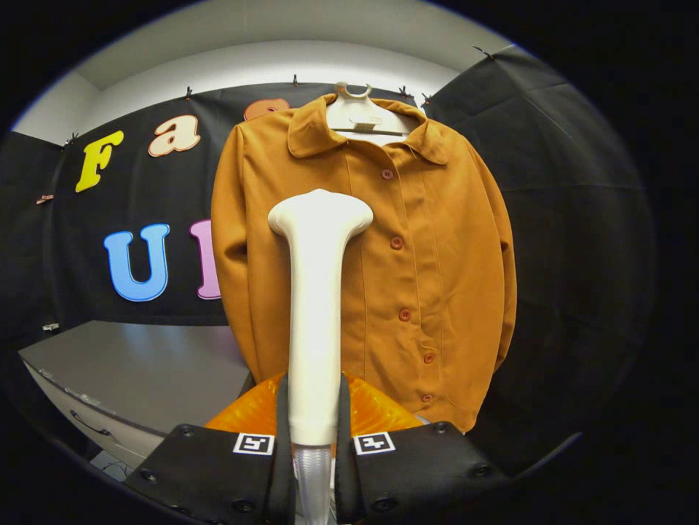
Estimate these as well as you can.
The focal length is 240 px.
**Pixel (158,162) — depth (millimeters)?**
roughly 606 mm

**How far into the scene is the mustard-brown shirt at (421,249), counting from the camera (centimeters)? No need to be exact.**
roughly 29 cm

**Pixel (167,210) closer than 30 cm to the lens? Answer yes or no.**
no

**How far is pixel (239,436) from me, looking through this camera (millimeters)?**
roughly 55 mm

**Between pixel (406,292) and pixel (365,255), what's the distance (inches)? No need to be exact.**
roughly 3 in

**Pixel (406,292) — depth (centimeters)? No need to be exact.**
roughly 28 cm

